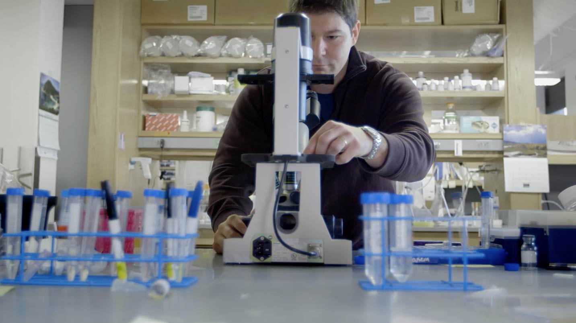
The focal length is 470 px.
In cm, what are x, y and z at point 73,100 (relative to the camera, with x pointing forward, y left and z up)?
(309, 141, 40)

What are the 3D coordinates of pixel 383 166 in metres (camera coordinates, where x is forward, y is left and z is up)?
(1.07, -0.22, -0.01)

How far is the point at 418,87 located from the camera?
9.75 ft

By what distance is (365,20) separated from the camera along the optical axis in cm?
299

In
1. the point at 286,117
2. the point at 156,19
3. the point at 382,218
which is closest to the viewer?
the point at 382,218

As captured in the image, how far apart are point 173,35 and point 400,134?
2.29m

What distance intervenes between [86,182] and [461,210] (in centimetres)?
224

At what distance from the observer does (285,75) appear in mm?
853

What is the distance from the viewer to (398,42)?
3.19 meters

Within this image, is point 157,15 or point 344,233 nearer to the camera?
point 344,233

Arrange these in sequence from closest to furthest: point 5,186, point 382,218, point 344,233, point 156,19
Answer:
point 382,218
point 344,233
point 5,186
point 156,19

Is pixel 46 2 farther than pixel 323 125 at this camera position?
Yes

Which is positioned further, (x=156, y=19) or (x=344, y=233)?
(x=156, y=19)

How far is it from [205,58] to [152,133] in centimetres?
59

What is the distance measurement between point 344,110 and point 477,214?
191 centimetres

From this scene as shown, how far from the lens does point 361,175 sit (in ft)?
4.74

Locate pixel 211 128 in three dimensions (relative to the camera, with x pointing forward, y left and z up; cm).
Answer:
(304, 49, 21)

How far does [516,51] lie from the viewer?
297cm

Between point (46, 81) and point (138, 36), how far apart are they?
0.69 meters

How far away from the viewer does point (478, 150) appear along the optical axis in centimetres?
297

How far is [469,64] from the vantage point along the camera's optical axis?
118 inches

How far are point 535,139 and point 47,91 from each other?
2.88 meters

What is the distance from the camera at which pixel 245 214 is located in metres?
1.42
